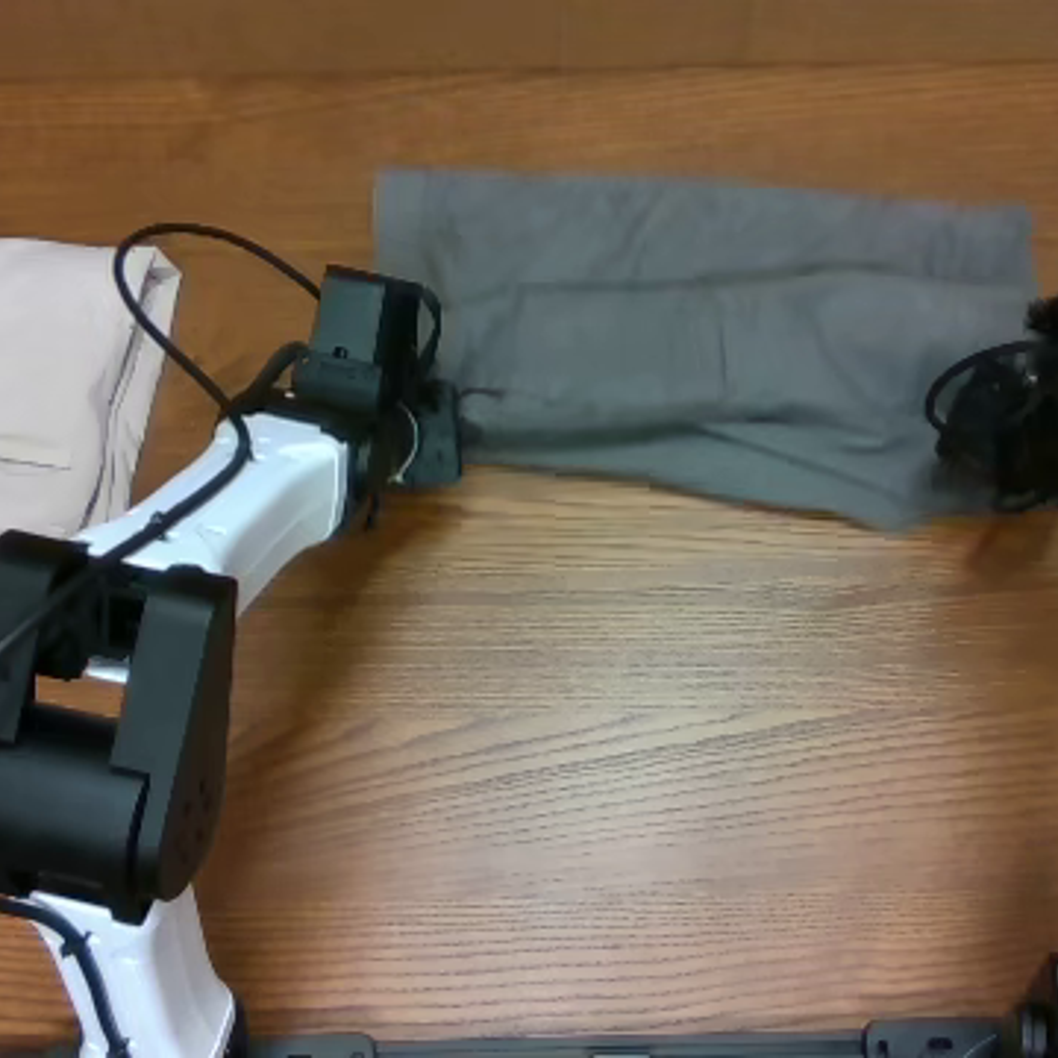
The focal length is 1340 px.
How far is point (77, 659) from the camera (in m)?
0.528
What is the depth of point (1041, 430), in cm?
82.7
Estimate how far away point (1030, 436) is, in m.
0.828
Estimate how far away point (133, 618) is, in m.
0.516
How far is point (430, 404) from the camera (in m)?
0.861
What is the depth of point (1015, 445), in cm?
84.6
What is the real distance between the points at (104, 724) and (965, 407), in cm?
58.4
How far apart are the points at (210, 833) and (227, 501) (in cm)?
13.8
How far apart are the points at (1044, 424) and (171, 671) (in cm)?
55.6
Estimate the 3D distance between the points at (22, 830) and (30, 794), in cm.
1.3
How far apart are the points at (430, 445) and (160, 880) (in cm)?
42.6
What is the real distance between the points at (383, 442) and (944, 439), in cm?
38.1
